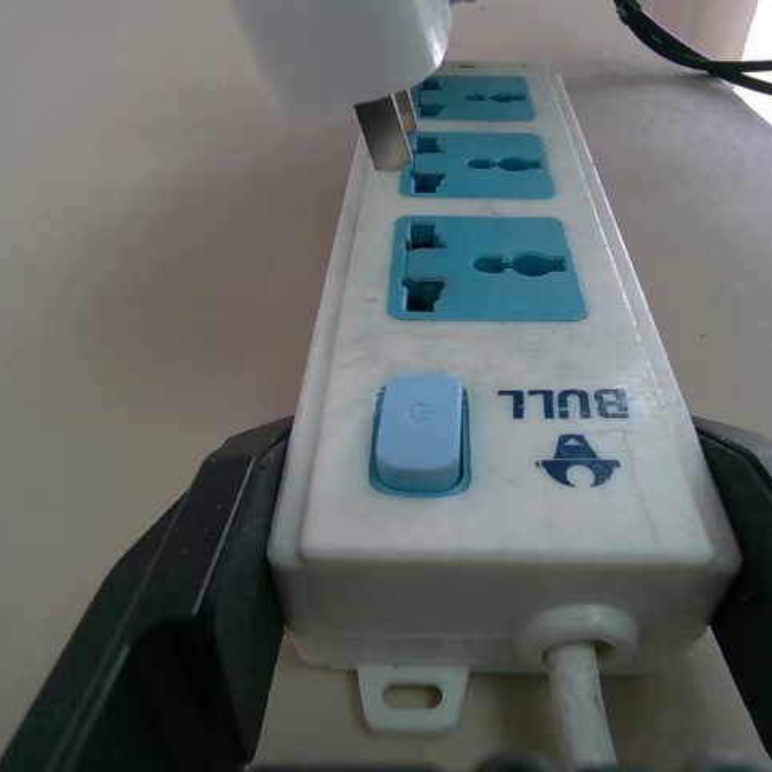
How wide should I open the fingers to get around the blue switch, in millimetres?
Answer:
11 millimeters.
Estimate how far from the lens the power strip is. (in millimetres)
Answer:
79 millimeters.
How far back from the lens is the blue switch, in millimetres?
Answer:
80 millimeters.
How far is the blue switch at pixel [417, 451] away from the power strip at pixel [499, 499], in millimetres?
Answer:
12 millimeters.
